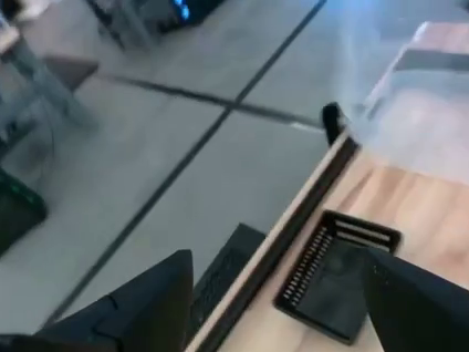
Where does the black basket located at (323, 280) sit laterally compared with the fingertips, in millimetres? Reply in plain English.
Measured left/right from the fingertips, the black basket located at (323, 280) sits 103 millimetres right.
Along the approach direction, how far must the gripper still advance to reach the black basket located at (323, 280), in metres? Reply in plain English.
To be level with the black basket located at (323, 280), the gripper must still advance 0.341 metres.
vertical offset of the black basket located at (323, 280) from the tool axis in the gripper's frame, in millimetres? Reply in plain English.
The up/down move of the end effector in its own frame that lines it up with the black basket located at (323, 280) is 220 millimetres down.
